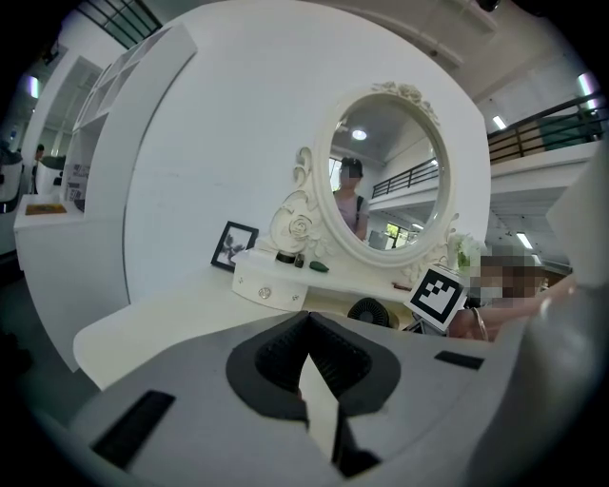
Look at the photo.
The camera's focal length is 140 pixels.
> Please report the distance between the lens and the spot at pixel column 363, row 158. Tell me briefly.
Close to 40.3cm.
> Please report the distance between the lens and the spot at pixel column 273, row 130. Tell me briefly.
Close to 39.8cm.
> Please report the distance between the lens and the spot at pixel column 417, row 231. Tell me briefly.
Close to 43.3cm.
> Please report the distance between the lens and the spot at pixel column 206, row 269. Tell me briefly.
Close to 37.8cm.
> Please report the distance between the lens and the spot at pixel column 260, row 192. Tell me briefly.
Close to 43.4cm.
> Please report the distance between the lens and the spot at pixel column 299, row 252. Tell me briefly.
Close to 41.5cm.
